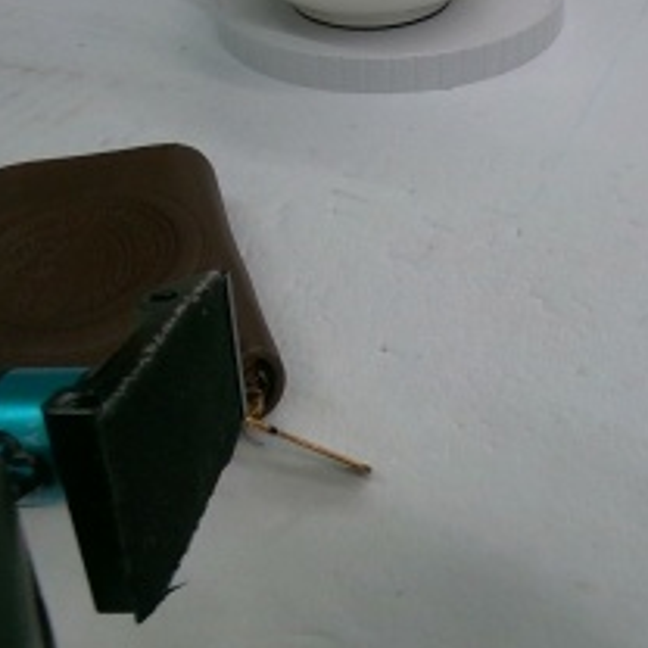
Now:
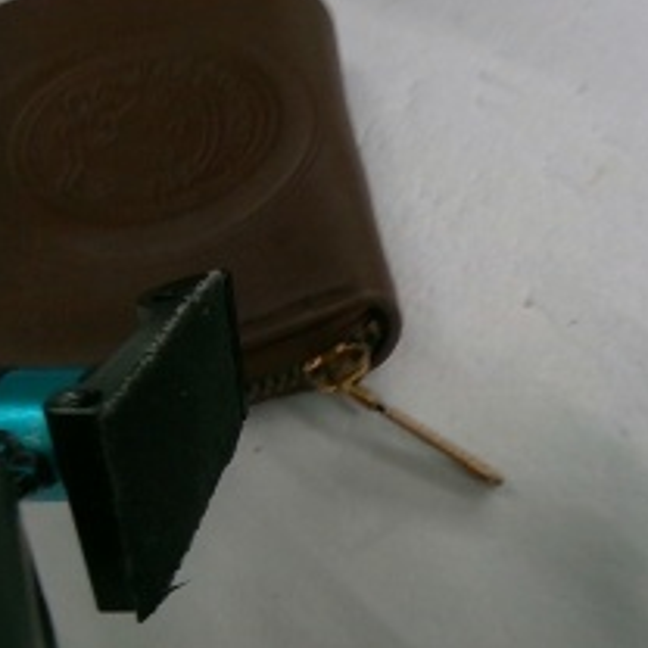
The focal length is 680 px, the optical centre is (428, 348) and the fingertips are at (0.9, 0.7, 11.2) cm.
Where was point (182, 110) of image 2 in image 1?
[103, 245]
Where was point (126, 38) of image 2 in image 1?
[53, 200]
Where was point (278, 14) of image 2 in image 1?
[169, 167]
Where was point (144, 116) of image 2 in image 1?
[75, 253]
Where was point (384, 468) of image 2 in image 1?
[286, 479]
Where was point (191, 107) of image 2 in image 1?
[110, 242]
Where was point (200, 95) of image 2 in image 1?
[115, 233]
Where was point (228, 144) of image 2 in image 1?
[141, 264]
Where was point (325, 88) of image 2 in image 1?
[210, 216]
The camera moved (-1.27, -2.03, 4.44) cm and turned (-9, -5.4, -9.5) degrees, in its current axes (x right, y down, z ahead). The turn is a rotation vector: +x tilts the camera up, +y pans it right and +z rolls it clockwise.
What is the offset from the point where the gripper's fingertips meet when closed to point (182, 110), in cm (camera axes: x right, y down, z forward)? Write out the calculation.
Same point in image 1: (103, 245)
Lens distortion: small
Corrected for the turn = (103, 245) rotated by (9, 5.4, 9.5) degrees = (197, 91)
Shift in y = 91 - 110 = -19 px
Pixels from centre = 91 - 348 = -257 px
Depth = (focal length · move down - pixels from centre · move ahead) / shift = (680 · (-2.03) - (-257) · 4.44) / (-19) = (-1380.4 - (-1141.08)) / (-19) = -239.32 / (-19) = 12.6 cm
Right of the camera = (x - centre x) · depth / focal length = (182 - 428) · 12.6 / 680 = -4.6 cm
Down from the camera = (y - centre y) · depth / focal length = (110 - 348) · 12.6 / 680 = -4.4 cm
Offset = (right, down, depth) - fingertips = (-4.6, -4.4, 12.6) - (0.9, 0.7, 11.2) = (-5.5, -5.1, 1.4) cm
Between the fingers? no
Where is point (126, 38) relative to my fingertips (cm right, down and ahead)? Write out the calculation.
Same point in image 1: (53, 200)
Lens distortion: small
Corrected for the turn = (53, 200) rotated by (9, 5.4, 9.5) degrees = (153, 37)
Shift in x = 153 - 126 = 27 px
Pixels from centre = 153 - 428 = -275 px
Depth = (focal length · move right - pixels from centre · move ahead) / shift = (680 · (-1.27) - (-275) · 4.44) / 27 = (-863.6 - (-1221)) / 27 = 357.4 / 27 = 13.2 cm
Right of the camera = (x - centre x) · depth / focal length = (126 - 428) · 13.2 / 680 = -5.9 cm
Down from the camera = (y - centre y) · depth / focal length = (38 - 348) · 13.2 / 680 = -6.0 cm
Offset = (right, down, depth) - fingertips = (-5.9, -6.0, 13.2) - (0.9, 0.7, 11.2) = (-6.8, -6.7, 2.0) cm
Between the fingers? no
